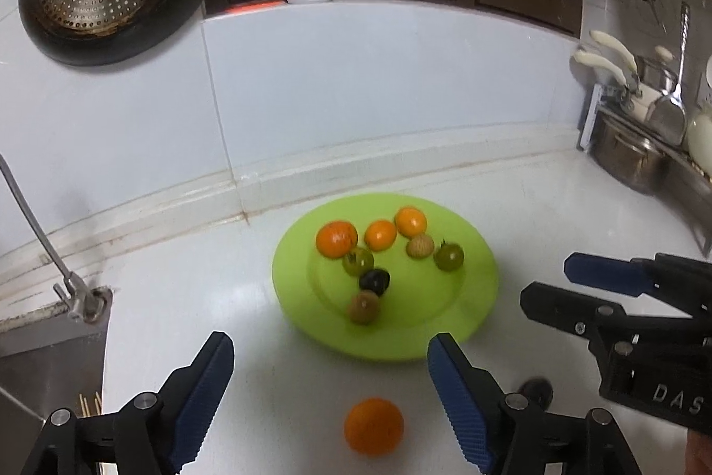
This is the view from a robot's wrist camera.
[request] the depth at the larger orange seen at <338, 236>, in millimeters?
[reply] Roughly 301 mm from the viewpoint.
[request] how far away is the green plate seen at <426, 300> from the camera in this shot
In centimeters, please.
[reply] Looks like 28 cm.
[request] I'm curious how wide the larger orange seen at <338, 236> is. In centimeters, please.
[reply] Around 4 cm, I'd say.
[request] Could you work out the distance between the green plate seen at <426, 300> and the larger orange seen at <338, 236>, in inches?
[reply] It comes to 4 in.
